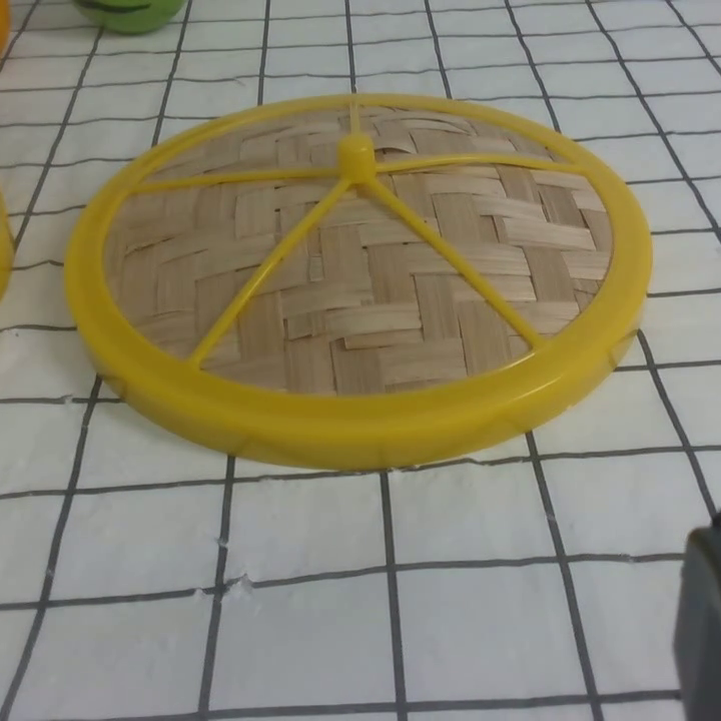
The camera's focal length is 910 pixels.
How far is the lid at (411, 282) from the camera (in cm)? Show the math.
True size ≈ 21.5 cm
Edges: (63, 282), (649, 282)
Size in the image = 649 - 63 = 586 px
Distance from the camera = focal length × true size / size in the image = 910 × 21.5 / 586 = 33.4 cm
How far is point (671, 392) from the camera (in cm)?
31.1
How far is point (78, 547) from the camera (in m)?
0.270
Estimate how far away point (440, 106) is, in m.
0.429
